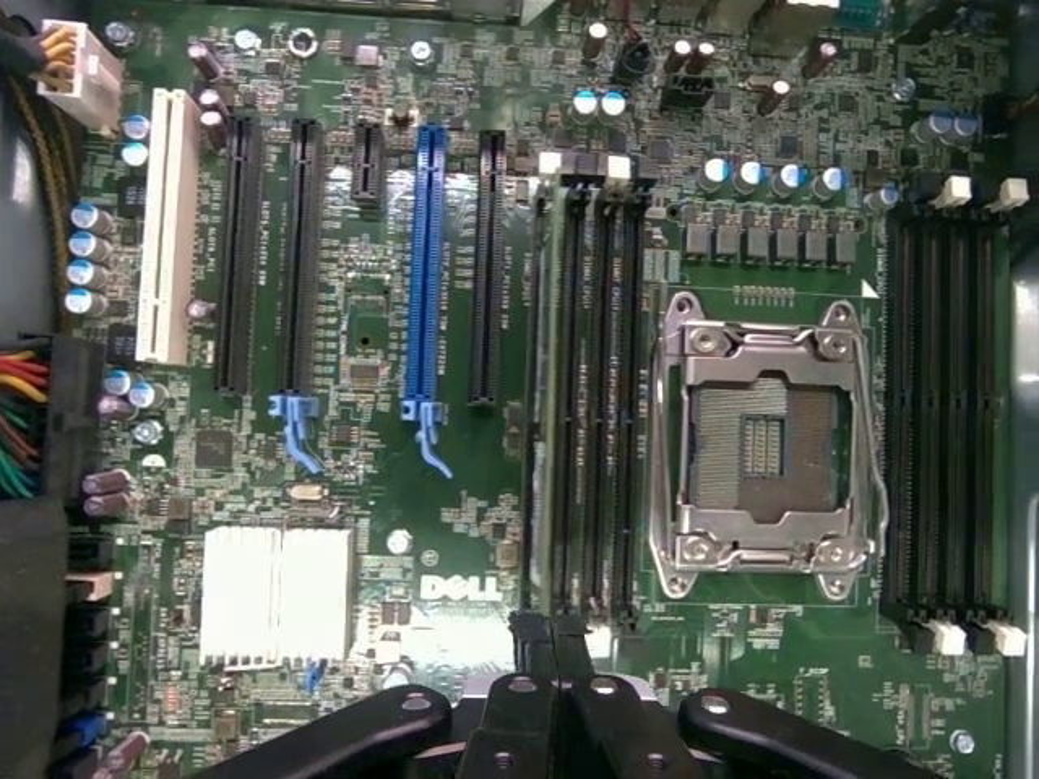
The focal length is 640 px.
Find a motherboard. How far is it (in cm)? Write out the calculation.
Position in the image: (590, 309)
Edge pixels: (106, 389), (1005, 389)
Size in pixels = 1005 - 106 = 899 px
Actual size ≈ 30.5 cm
Depth = focal length × actual size / size in pixels = 640 × 30.5 / 899 = 21.7 cm
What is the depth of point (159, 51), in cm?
21.4
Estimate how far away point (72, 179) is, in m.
0.207
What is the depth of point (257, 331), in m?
0.212
